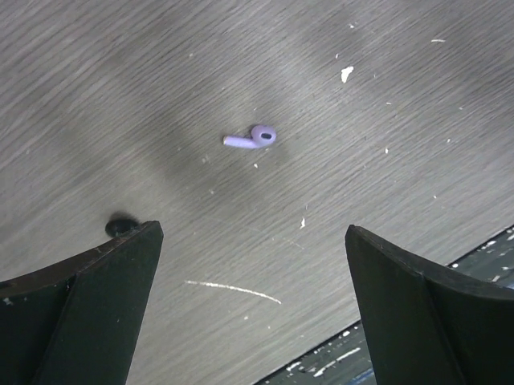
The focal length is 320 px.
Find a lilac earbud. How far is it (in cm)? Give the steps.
Position in the image: (255, 137)
Endpoints: (224, 145), (275, 132)
Size in pixels = √((275 − 224)² + (145 − 132)²) = 53 px
True size ≈ 3.3 cm
Distance from the camera = focal length × true size ÷ size in pixels = 320 × 3.3 ÷ 53 = 19.9 cm
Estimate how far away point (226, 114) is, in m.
0.196
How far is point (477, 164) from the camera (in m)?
0.240
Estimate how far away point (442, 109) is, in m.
0.219
